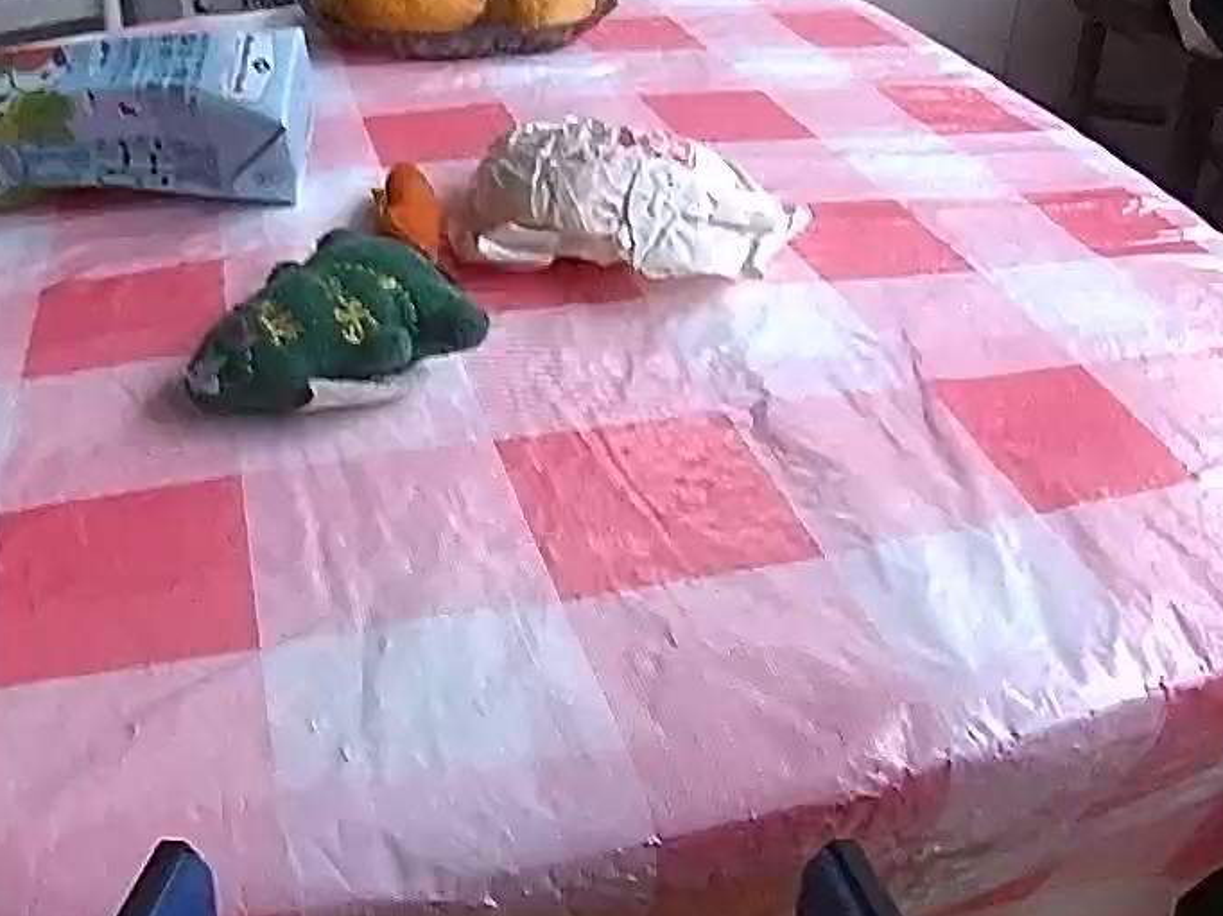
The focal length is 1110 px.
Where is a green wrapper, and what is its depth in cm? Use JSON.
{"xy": [338, 321], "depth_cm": 24.2}
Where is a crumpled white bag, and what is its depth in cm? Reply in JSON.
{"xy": [624, 205], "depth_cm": 28.8}
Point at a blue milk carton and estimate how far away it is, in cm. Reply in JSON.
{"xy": [131, 124], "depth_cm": 31.0}
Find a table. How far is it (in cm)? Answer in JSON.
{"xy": [598, 581], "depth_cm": 21.3}
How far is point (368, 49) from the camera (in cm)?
45.3
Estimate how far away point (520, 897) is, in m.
0.169
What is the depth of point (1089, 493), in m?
0.233
